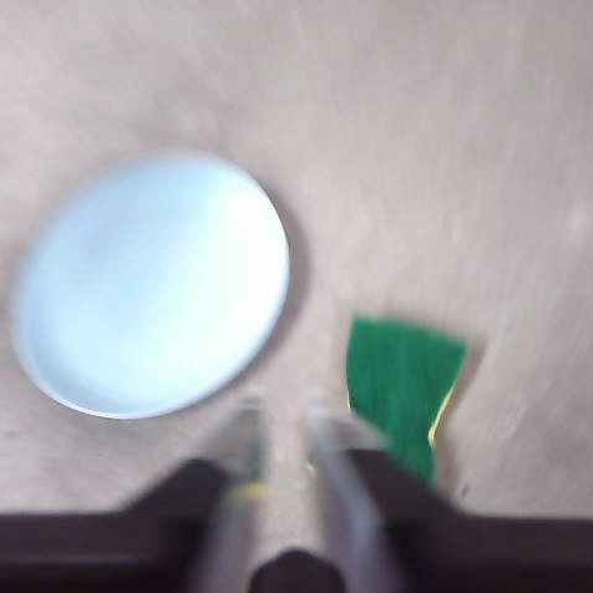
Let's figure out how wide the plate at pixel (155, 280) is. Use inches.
7.9 inches
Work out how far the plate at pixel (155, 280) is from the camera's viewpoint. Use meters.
0.413 meters
